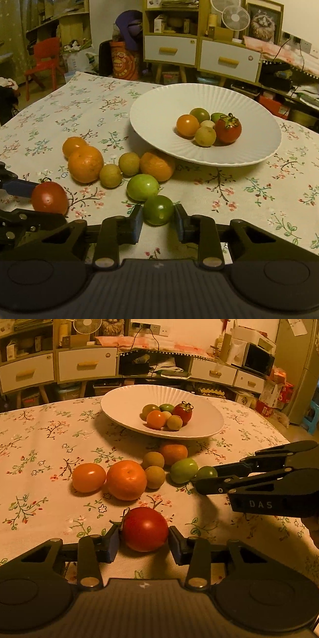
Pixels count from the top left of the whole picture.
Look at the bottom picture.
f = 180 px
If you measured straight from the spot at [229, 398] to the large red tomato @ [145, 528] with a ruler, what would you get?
I get 150.5 cm.
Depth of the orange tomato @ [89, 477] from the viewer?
15.2 cm from the camera.
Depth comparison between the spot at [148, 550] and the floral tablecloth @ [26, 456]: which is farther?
The floral tablecloth @ [26, 456] lies farther out.
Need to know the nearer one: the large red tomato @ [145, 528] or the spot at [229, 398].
Should be the large red tomato @ [145, 528].
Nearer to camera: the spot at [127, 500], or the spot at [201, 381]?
Closer: the spot at [127, 500]
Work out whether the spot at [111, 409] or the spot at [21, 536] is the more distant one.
The spot at [111, 409], by depth.
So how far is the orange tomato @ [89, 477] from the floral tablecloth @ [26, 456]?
About 10.6 cm.
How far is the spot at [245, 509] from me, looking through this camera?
Its depth is about 12.3 cm.
